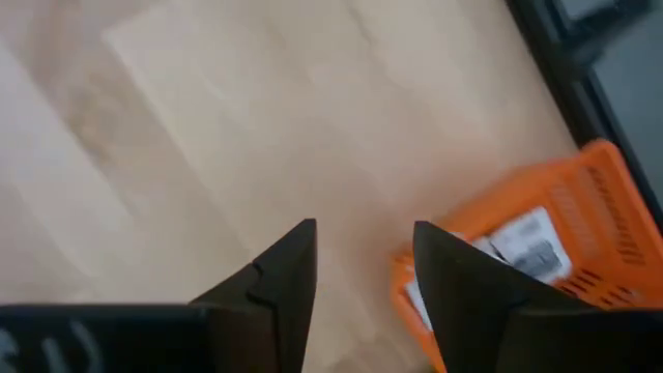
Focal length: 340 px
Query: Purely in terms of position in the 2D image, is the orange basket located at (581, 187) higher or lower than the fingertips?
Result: In the 2D image, the orange basket located at (581, 187) appears higher than the fingertips.
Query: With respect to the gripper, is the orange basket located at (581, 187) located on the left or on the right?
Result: For the orange basket located at (581, 187), it's right.
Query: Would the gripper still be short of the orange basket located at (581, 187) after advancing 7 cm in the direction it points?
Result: Yes.
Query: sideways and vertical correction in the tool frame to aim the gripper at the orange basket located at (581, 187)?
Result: Move 15.0 cm right and 2.1 cm down.
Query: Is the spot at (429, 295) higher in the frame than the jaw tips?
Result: No.
